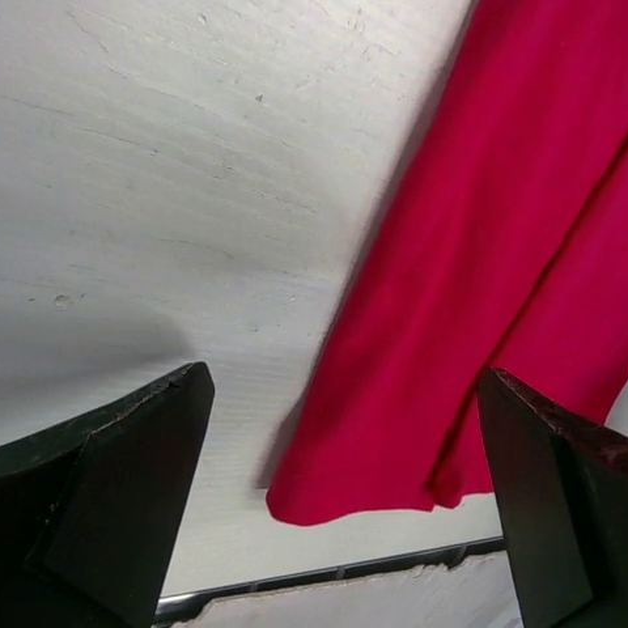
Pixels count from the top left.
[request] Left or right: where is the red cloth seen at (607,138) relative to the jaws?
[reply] Right.
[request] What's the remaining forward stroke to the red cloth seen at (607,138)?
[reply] 93 mm.
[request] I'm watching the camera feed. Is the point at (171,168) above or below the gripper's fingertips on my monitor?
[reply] Above.
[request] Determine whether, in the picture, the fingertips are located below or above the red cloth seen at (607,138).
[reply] Below.
